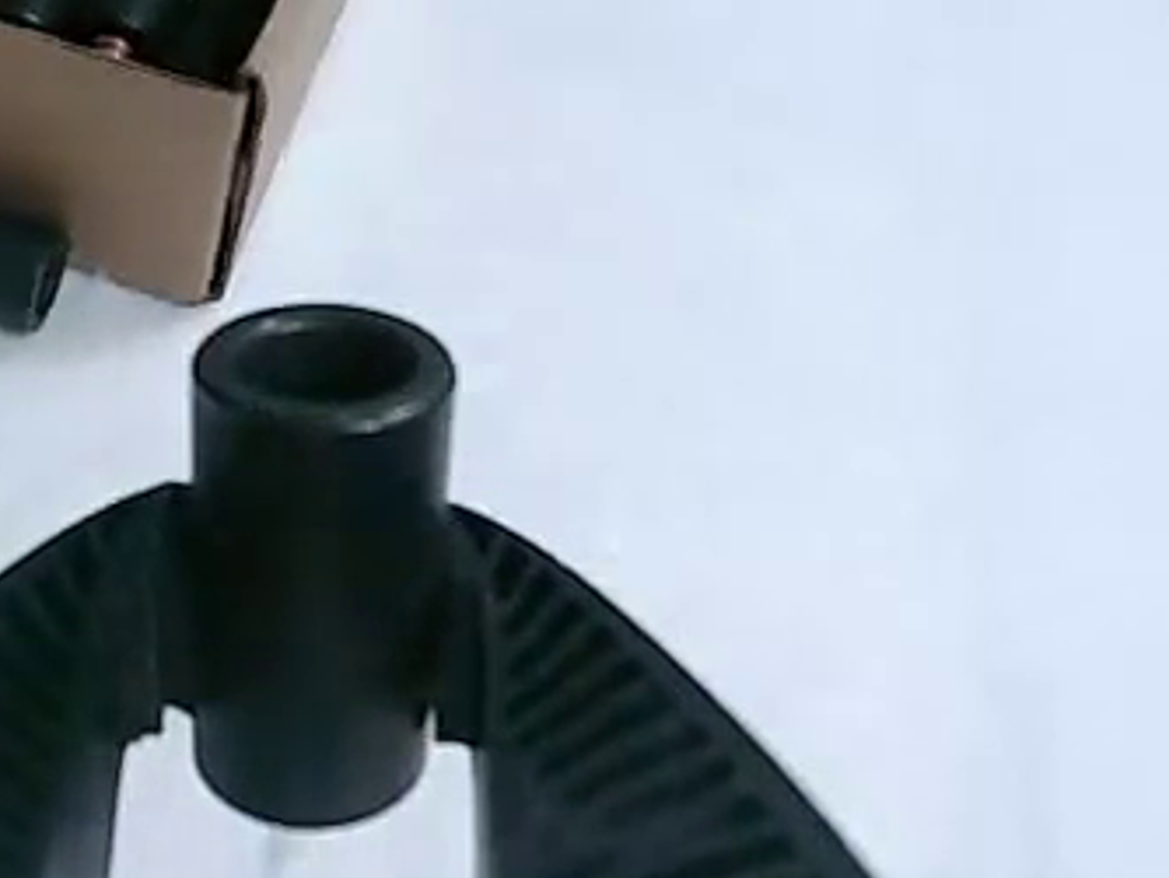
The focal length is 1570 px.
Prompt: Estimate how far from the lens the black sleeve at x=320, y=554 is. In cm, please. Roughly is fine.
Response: 12 cm

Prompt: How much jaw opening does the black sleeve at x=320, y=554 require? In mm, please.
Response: 23 mm

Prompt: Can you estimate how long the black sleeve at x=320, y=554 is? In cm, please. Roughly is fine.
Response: 4 cm

